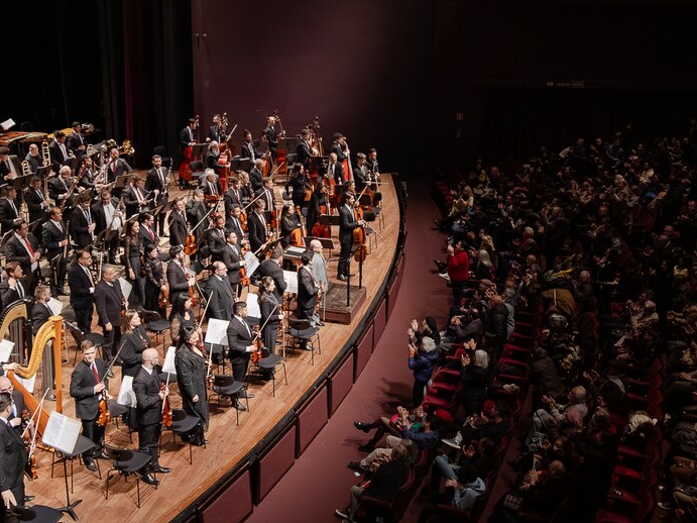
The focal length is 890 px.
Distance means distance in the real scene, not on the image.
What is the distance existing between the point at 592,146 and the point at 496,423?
39.3ft

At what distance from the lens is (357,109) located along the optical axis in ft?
71.2

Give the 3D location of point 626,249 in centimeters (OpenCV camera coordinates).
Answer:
(401, -17, 1287)

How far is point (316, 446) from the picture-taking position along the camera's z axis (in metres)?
10.4

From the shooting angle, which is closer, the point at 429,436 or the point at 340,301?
the point at 429,436

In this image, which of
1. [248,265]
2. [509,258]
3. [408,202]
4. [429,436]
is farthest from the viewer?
[408,202]

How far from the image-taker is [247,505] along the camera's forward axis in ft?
29.9

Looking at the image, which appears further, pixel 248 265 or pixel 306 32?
pixel 306 32

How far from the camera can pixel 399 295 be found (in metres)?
15.0

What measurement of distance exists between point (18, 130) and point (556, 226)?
1218 centimetres

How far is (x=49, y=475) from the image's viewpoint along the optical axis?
8866mm

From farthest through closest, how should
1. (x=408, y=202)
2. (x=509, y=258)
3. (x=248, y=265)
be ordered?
(x=408, y=202), (x=509, y=258), (x=248, y=265)

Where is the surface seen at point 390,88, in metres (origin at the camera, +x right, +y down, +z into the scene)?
(1.04, -4.22, 21.55)

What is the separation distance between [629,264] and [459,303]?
2409mm

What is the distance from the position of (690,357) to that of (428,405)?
113 inches

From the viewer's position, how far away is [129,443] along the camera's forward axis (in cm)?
945

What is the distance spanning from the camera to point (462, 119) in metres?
21.9

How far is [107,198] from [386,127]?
1043 cm

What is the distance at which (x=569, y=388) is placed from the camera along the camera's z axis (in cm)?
964

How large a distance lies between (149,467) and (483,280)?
527 cm

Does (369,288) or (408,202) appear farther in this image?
(408,202)

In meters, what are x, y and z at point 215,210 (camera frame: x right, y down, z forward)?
(-1.92, -0.74, 12.89)

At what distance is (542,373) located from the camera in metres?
9.66
